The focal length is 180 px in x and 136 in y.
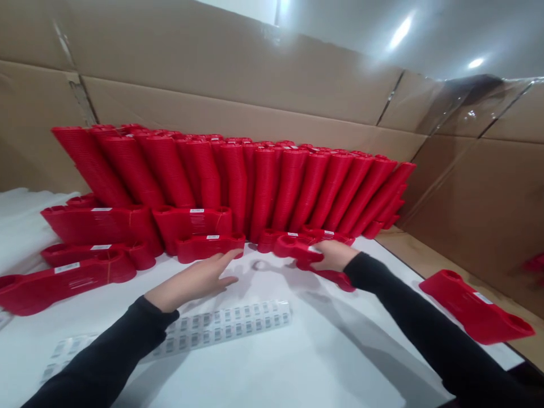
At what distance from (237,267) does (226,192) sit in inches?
9.34

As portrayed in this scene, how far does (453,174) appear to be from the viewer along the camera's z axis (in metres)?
0.517

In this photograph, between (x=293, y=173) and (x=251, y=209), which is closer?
(x=293, y=173)

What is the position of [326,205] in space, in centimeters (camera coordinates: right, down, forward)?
(15.0, 0.4, 48.7)

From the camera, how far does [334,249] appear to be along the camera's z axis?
30.7 cm

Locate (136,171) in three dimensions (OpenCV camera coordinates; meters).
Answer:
(-0.244, -0.078, 0.334)

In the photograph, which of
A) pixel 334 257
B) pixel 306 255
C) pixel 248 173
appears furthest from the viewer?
pixel 248 173

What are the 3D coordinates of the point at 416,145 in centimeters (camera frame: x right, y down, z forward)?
(49.7, -26.9, 59.7)

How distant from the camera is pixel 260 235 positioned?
1.536ft

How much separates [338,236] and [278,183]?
254 mm

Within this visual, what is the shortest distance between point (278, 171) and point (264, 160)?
0.165 feet

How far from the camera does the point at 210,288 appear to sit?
269 mm

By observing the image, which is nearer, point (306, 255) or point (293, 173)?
point (306, 255)

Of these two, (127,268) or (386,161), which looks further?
(386,161)

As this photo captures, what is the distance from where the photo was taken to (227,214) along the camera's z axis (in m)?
0.398

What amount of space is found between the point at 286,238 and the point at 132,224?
30.7cm

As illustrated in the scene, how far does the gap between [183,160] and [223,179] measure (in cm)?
8.8

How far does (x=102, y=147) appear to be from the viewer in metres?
0.311

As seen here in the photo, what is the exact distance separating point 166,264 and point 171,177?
26.0 cm

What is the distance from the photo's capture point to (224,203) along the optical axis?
429 mm

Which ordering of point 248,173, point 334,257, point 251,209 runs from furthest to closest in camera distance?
point 251,209, point 248,173, point 334,257

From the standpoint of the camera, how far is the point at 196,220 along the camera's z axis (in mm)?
396

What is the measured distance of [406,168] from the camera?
0.457 m
